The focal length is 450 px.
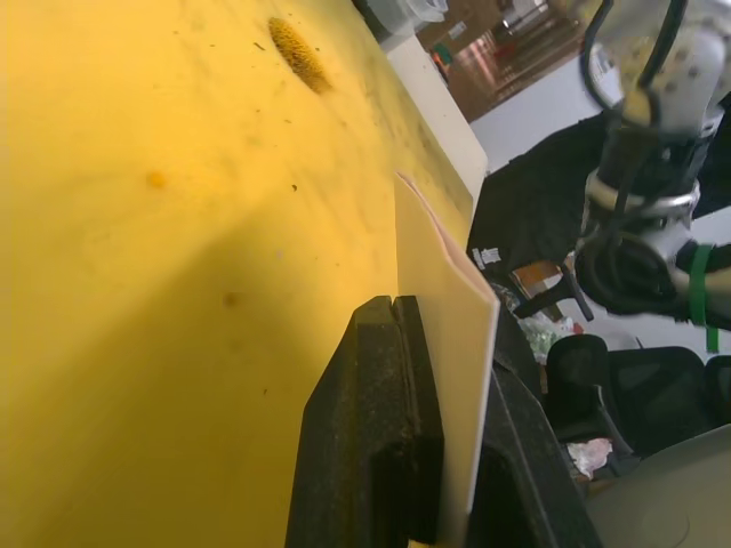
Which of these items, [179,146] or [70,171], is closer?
[70,171]

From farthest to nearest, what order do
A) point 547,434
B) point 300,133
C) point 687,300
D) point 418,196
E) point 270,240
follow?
point 687,300
point 300,133
point 270,240
point 418,196
point 547,434

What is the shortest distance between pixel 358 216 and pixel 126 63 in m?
0.10

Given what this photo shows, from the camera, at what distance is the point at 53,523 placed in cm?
7.2

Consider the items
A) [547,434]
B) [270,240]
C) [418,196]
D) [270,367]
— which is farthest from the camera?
[270,240]

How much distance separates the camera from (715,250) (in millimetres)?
309

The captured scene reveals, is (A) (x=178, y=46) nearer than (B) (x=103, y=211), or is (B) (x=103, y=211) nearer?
(B) (x=103, y=211)

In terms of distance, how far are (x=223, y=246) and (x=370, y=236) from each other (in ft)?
0.28

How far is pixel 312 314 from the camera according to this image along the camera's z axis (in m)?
0.15

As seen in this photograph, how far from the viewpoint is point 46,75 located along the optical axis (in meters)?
0.10

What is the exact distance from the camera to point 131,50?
0.13 m

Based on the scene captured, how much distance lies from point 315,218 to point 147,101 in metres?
0.07

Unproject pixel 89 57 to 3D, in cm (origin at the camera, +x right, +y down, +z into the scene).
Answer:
(-7.2, -5.8, 11.8)

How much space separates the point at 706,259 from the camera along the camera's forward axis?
0.31m

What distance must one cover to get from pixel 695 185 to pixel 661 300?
8.4 cm

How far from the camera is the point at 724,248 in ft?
1.01

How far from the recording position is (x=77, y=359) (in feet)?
0.28

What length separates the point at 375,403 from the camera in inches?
2.41

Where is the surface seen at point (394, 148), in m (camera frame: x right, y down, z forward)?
(0.019, -0.078, 0.278)

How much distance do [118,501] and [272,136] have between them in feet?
0.43

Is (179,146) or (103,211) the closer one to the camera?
(103,211)

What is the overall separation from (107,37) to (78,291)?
8.1 cm

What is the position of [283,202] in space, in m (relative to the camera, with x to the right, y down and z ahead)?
(-0.028, -0.026, 0.160)
